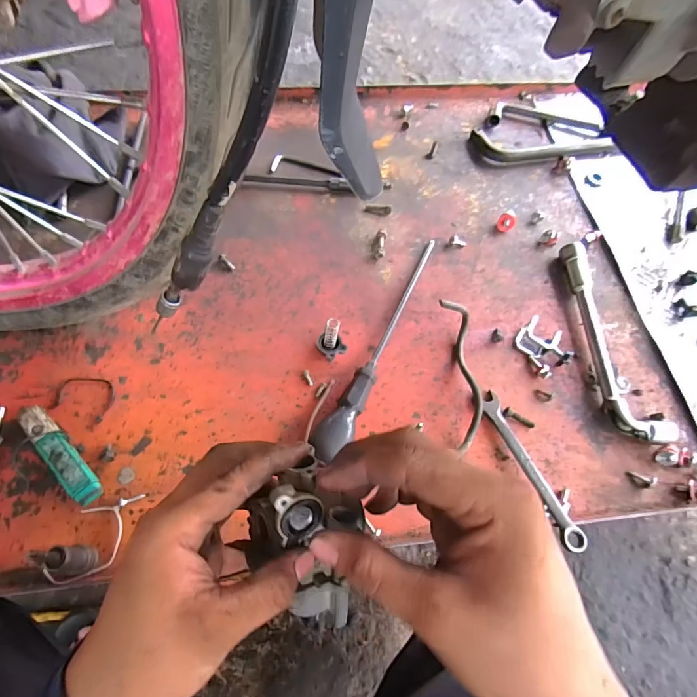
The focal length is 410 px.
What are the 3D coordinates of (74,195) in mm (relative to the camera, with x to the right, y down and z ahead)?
(-320, -174, 471)

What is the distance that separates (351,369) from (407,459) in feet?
0.809

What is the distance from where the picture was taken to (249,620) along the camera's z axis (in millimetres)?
166

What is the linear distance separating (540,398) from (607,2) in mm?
315

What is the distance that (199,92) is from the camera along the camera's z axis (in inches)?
8.86

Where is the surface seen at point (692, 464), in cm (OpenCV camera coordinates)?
(32.0, 11.5, 42.5)

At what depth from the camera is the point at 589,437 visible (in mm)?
429

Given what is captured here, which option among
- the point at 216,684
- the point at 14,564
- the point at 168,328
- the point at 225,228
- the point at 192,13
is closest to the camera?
the point at 192,13

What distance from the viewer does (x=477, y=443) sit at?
1.338 ft

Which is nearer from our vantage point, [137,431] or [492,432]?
[137,431]

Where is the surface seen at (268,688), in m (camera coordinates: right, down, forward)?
(-0.128, 0.548, 0.587)

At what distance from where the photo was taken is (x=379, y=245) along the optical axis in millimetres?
501

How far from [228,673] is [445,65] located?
178.6cm

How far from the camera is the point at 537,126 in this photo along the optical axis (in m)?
0.662

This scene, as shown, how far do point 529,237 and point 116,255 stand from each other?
1.521 feet

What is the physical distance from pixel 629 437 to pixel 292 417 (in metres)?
0.329

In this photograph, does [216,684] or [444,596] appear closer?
[444,596]

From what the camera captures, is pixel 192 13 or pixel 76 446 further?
pixel 76 446

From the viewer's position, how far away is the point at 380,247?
0.499m

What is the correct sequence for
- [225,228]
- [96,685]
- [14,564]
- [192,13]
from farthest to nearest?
[225,228], [14,564], [192,13], [96,685]

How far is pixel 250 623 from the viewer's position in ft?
0.543

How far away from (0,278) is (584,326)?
575 mm

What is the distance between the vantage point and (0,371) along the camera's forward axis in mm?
355
